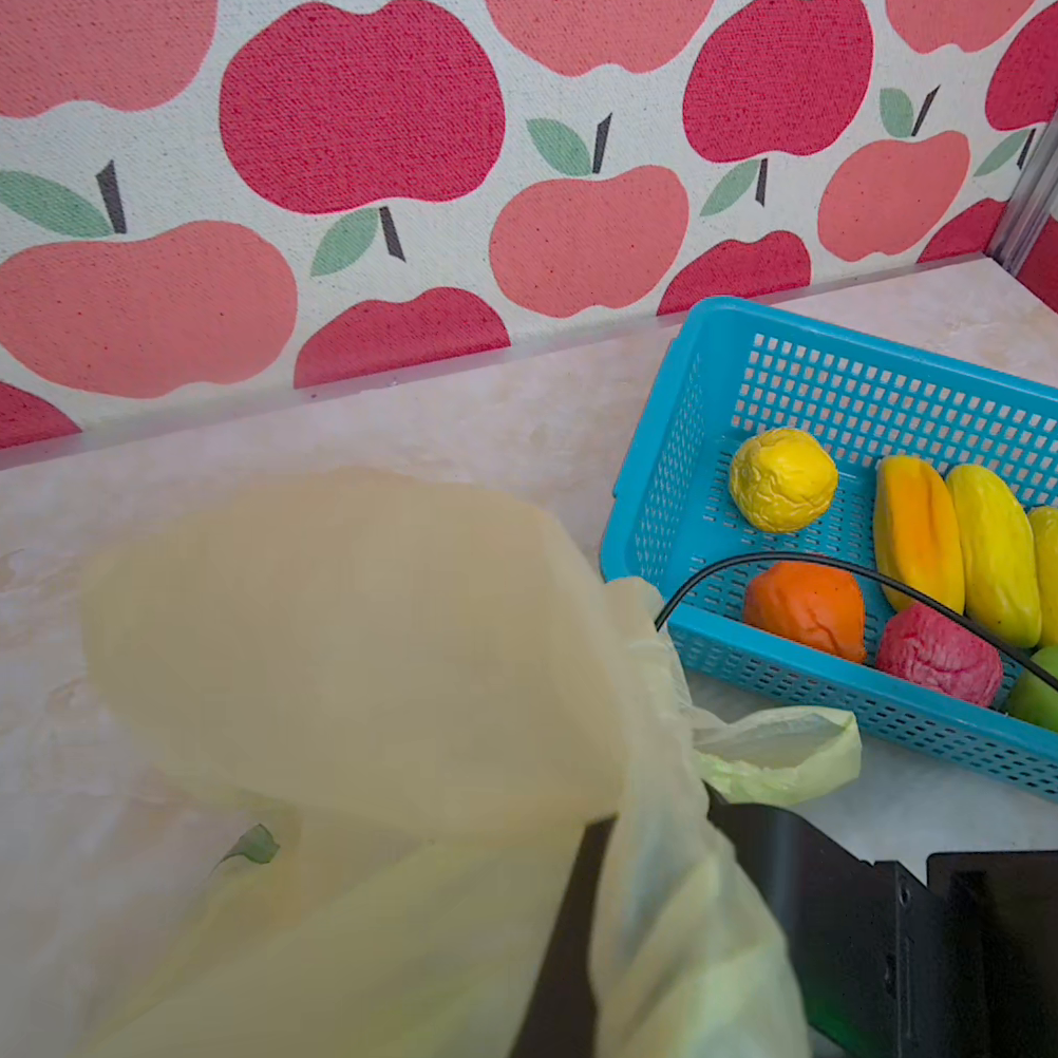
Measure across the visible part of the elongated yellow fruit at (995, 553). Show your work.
Physical span ≈ 11.5 cm
Opposite edges: (983, 466), (1008, 642)
Apparent span = sqrt((1008 - 983)^2 + (642 - 466)^2) = 178 px
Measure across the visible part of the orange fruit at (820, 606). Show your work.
Physical span ≈ 6.8 cm
Opposite edges: (751, 582), (864, 622)
Apparent span = sqrt((864 - 751)^2 + (622 - 582)^2) = 120 px
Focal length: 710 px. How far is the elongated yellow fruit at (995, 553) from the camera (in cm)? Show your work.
Depth = focal length * physical span / apparent span = 710 * 11.5 / 178 = 45.9 cm
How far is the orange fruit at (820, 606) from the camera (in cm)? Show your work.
Depth = focal length * physical span / apparent span = 710 * 6.8 / 120 = 40.2 cm
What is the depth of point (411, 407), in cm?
56.9
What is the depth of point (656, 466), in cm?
43.2
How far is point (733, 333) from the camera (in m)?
0.532
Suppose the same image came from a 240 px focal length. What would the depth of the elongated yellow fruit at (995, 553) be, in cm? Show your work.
Depth = focal length * physical span / apparent span = 240 * 11.5 / 178 = 15.5 cm
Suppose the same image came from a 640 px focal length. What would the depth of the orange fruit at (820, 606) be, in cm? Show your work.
Depth = focal length * physical span / apparent span = 640 * 6.8 / 120 = 36.3 cm
